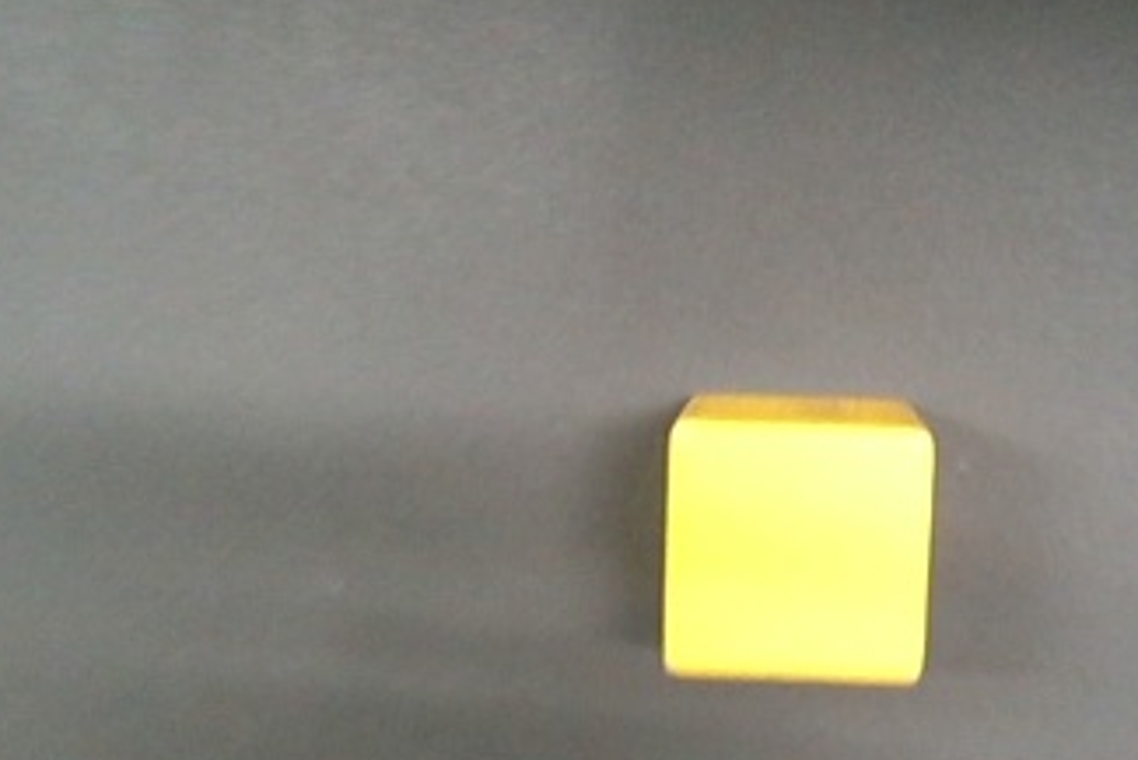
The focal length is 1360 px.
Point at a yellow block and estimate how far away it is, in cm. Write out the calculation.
Location: (793, 492)
Edges: (666, 534), (929, 543)
Size in the image = sqrt((929 - 666)**2 + (543 - 534)**2) = 263 px
True size ~ 5.0 cm
Depth = focal length * true size / size in the image = 1360 * 5.0 / 263 = 25.9 cm
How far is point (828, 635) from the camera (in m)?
0.26
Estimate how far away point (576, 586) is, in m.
0.31
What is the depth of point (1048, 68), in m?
0.29
